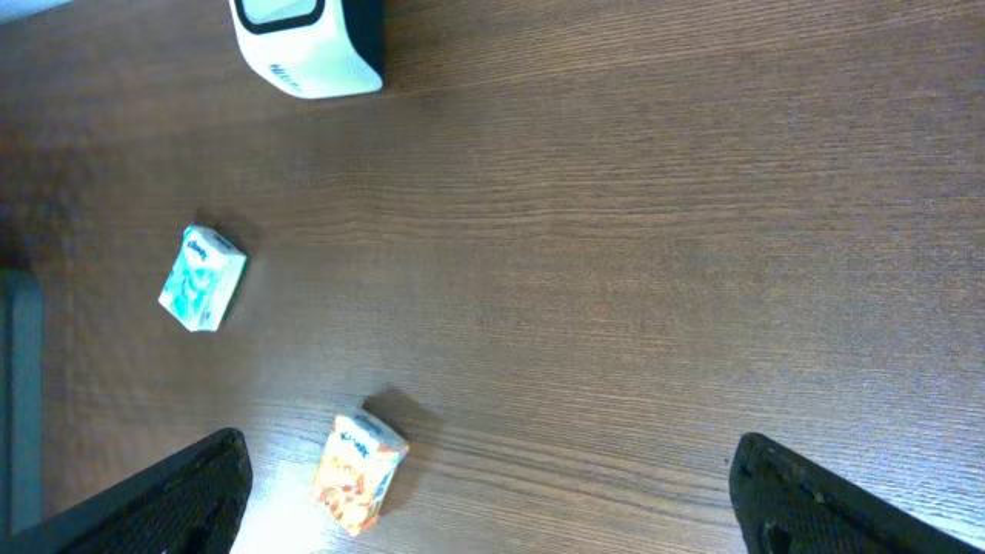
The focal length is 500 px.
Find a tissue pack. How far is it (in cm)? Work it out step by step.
Pixel: (200, 285)
Endpoints: (183, 324), (219, 236)
Size in pixels = √((219 − 183)² + (324 − 236)²) = 95 px
Actual size ≈ 7.9 cm
Distance = focal length × actual size / size in pixels = 500 × 7.9 / 95 = 41.6 cm
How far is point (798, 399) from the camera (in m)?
0.27
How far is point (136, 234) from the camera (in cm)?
48.0
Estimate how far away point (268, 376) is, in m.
0.42
